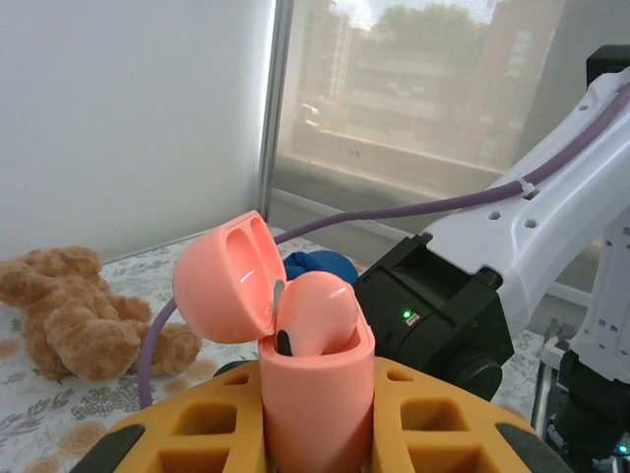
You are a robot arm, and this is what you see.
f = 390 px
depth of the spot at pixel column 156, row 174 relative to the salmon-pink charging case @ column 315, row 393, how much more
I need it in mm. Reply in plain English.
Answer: Taking the salmon-pink charging case @ column 315, row 393 as the reference, the spot at pixel column 156, row 174 is farther away by 736 millimetres.
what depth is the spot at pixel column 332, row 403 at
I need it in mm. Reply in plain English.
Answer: Measured from the camera, the spot at pixel column 332, row 403 is 64 millimetres away.
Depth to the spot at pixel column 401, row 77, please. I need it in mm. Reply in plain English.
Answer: Looking through the camera, the spot at pixel column 401, row 77 is about 843 millimetres away.
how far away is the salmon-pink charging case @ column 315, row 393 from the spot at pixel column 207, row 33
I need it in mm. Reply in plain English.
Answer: A straight line from the spot at pixel column 207, row 33 to the salmon-pink charging case @ column 315, row 393 would be 870 millimetres long.
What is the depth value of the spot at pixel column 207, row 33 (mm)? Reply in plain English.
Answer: From the viewpoint of this photo, the spot at pixel column 207, row 33 is 783 millimetres away.
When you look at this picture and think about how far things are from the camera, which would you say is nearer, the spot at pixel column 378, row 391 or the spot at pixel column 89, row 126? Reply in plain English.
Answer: For the spot at pixel column 378, row 391 versus the spot at pixel column 89, row 126, closer to the camera is the spot at pixel column 378, row 391.
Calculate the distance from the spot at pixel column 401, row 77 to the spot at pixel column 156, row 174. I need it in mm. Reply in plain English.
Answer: The actual distance between the spot at pixel column 401, row 77 and the spot at pixel column 156, row 174 is close to 564 millimetres.
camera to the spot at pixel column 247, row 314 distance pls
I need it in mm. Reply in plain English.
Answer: The depth of the spot at pixel column 247, row 314 is 66 millimetres.
